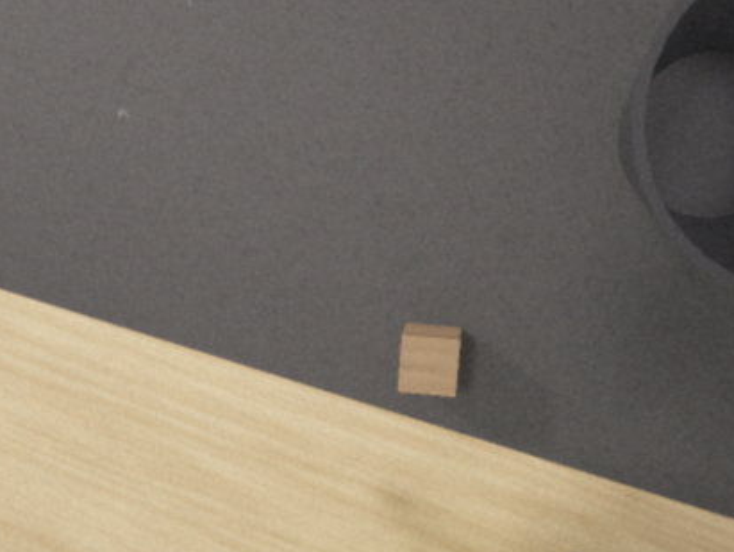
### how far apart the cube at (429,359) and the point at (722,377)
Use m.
0.106 metres.

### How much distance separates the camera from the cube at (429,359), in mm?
245 millimetres.

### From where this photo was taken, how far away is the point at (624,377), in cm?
25.6 centimetres.

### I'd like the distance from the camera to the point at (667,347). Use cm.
25.2 centimetres.

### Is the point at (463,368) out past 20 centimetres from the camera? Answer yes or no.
Yes.

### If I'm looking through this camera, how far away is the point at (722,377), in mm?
251 millimetres.

